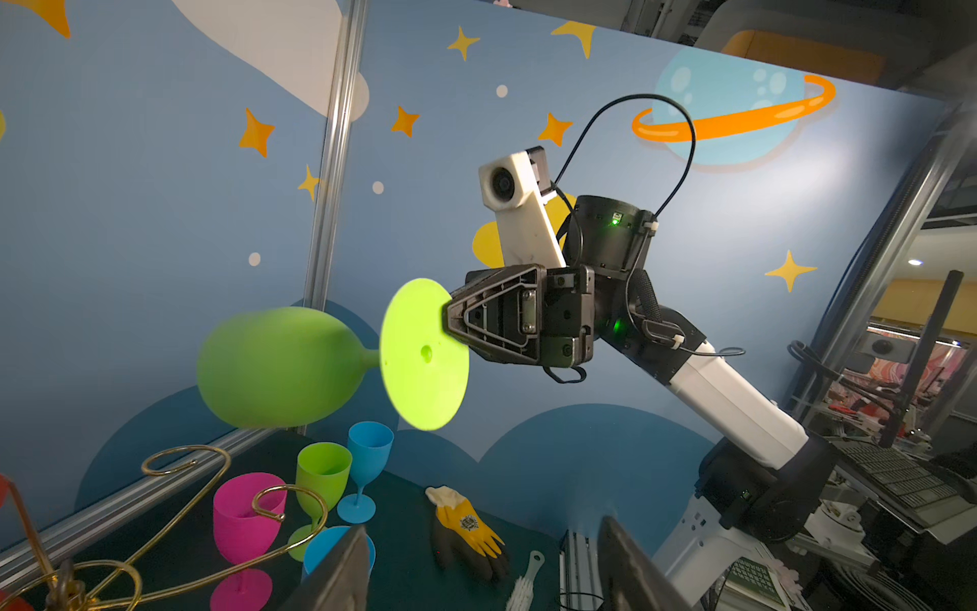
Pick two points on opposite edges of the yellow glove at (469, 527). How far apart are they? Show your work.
Actual span ≈ 19.4 cm
Edge pixels: (430, 487), (497, 555)
Apparent span = √((497 - 430)² + (555 - 487)²) = 95 px
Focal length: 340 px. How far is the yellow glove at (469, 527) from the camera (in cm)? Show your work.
Depth = focal length × actual span / apparent span = 340 × 19.4 / 95 = 69.4 cm
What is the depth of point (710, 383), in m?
0.342
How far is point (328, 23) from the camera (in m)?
0.616
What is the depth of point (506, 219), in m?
0.263
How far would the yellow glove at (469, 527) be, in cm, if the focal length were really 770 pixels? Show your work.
Depth = focal length × actual span / apparent span = 770 × 19.4 / 95 = 157.2 cm
